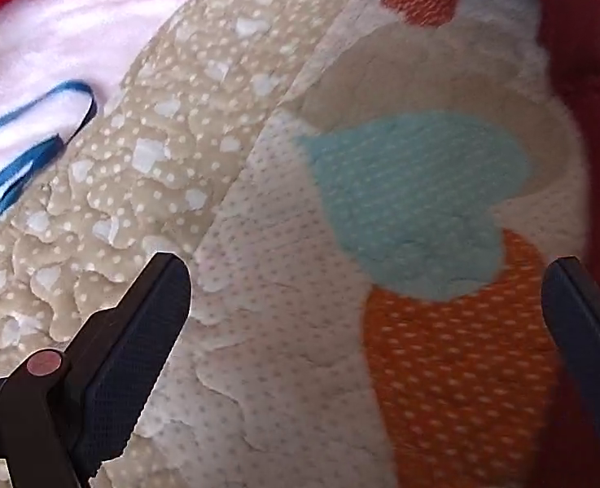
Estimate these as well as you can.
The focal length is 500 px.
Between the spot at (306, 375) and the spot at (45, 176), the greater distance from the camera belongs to the spot at (45, 176).
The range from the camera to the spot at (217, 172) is 20.9 cm.
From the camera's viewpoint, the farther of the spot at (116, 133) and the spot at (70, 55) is the spot at (70, 55).
